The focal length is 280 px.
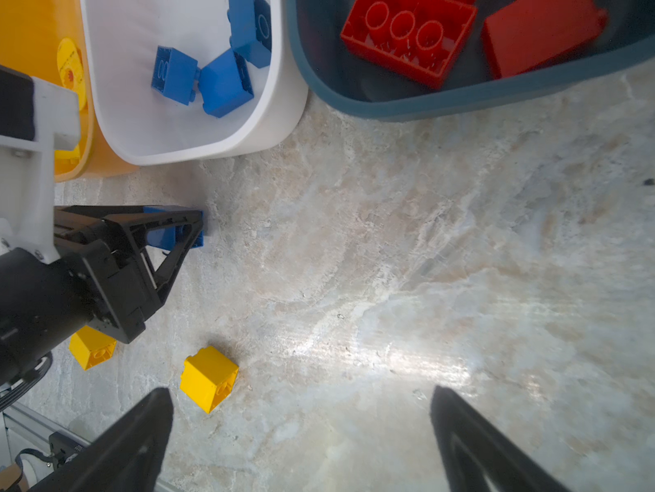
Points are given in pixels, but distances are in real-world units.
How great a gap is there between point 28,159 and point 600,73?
0.25m

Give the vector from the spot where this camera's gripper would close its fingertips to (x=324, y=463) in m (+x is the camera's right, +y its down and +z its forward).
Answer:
(0.006, 0.126, 0.147)

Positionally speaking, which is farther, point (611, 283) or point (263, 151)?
point (263, 151)

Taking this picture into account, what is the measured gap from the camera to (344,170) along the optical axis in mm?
202

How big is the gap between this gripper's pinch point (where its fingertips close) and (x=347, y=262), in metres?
0.12

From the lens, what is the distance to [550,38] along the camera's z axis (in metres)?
0.14

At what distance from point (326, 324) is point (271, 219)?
0.09 meters

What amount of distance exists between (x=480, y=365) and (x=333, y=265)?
0.375ft

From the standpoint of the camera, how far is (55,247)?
139mm

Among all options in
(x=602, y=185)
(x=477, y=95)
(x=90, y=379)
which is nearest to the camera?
(x=477, y=95)

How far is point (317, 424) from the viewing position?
23.8 cm

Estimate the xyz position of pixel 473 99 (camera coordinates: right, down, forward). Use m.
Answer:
(0.056, -0.054, 0.114)

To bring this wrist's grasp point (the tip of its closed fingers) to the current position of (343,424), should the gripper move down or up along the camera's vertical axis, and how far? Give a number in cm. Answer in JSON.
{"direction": "down", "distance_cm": 8.7}

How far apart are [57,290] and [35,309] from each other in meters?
0.01

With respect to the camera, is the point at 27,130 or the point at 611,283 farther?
the point at 611,283

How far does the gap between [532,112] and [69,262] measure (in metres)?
0.27

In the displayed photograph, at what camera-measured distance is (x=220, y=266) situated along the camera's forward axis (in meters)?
0.25

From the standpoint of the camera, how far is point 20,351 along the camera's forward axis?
0.413 feet

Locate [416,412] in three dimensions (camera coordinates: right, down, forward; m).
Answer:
(0.063, 0.113, 0.207)

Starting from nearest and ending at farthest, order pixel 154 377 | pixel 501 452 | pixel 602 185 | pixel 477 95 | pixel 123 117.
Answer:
pixel 501 452 → pixel 477 95 → pixel 602 185 → pixel 123 117 → pixel 154 377

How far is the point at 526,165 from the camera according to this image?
0.17 meters

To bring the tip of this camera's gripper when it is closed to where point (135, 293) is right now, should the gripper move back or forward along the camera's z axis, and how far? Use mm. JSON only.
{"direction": "forward", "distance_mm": 69}

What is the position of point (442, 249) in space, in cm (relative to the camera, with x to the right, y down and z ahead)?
(7.3, 0.2, 18.7)

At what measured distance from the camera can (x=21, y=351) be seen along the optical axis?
126 millimetres

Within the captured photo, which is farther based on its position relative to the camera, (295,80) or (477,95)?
(295,80)

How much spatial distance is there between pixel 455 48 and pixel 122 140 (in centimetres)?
22.6

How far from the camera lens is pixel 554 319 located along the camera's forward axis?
6.76 inches
